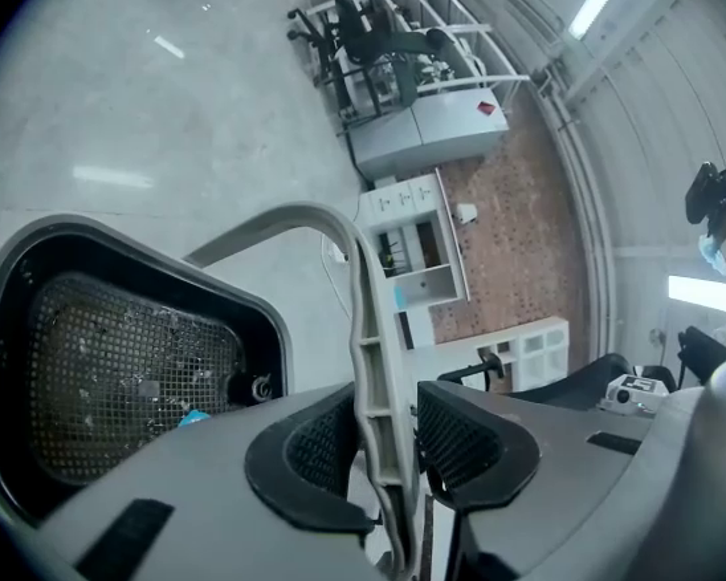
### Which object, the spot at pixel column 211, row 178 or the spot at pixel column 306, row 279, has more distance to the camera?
the spot at pixel column 306, row 279

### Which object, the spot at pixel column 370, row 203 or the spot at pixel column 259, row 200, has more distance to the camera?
the spot at pixel column 370, row 203

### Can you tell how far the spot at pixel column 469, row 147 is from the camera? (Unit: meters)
1.49 m

